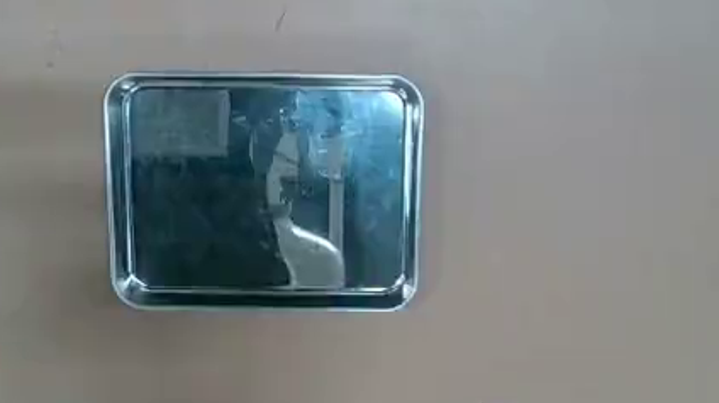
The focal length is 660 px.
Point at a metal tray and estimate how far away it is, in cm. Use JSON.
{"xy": [265, 188], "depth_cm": 57.0}
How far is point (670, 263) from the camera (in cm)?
58.3
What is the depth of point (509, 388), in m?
0.60
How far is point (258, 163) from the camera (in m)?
0.57
